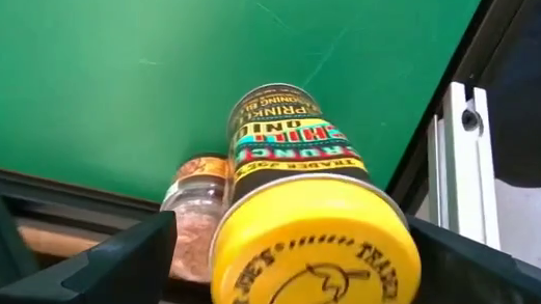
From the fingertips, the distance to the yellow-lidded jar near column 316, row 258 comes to 3.5 centimetres.
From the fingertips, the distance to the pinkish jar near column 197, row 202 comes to 4.3 centimetres.
